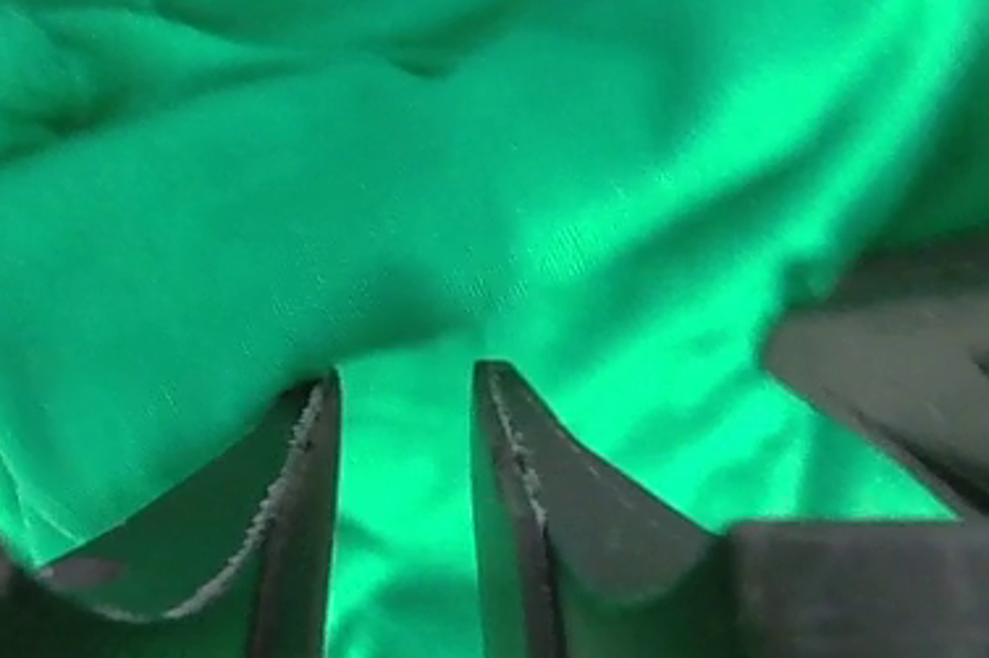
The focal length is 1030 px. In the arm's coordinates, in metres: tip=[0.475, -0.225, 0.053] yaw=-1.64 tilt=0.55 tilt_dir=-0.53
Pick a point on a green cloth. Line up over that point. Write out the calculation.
Green cloth: pixel (156, 93)
Where the gripper would land: (405, 362)
Offset right in the picture ≈ -0.032 m
Offset up in the picture ≈ 0.040 m
Picture right, in the arm's axes = (cos(yaw), sin(yaw)) = (cos(-1.64), sin(-1.64)) = (-0.069, -0.998)
Picture up, in the arm's axes = (-sin(yaw), cos(yaw)) = (0.998, -0.069)
Move = offset right × picture right + offset up × picture up = -0.032 × (-0.069, -0.998) + 0.040 × (0.998, -0.069) = (0.042, 0.029) m
Target = tip + move = (0.475, -0.225) + (0.042, 0.029) = (0.517, -0.196) m
Distance to move = √(0.042² + 0.029²) = 0.051 m
Lined up before the move (within 0.02 m)? 0.051 ≥ 0.02, so no
